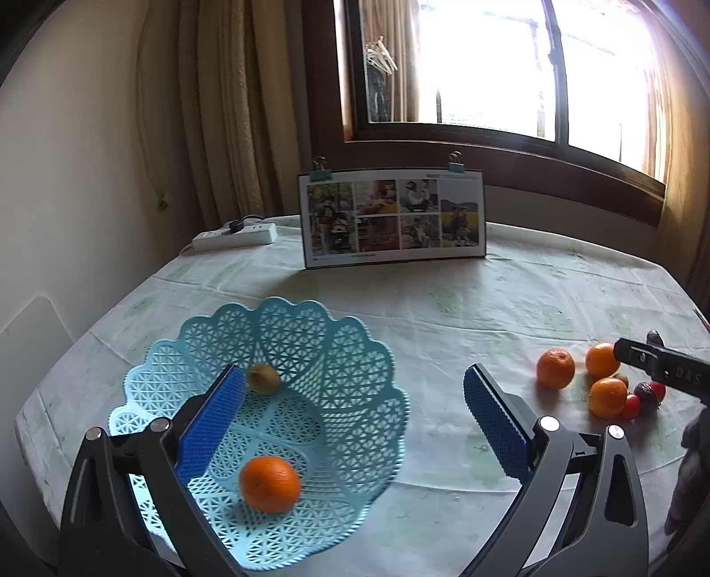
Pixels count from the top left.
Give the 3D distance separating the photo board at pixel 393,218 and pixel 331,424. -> roughly 0.308 meters
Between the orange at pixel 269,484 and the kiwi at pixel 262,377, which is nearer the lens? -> the orange
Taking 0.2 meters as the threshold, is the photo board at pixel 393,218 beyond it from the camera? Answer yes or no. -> yes
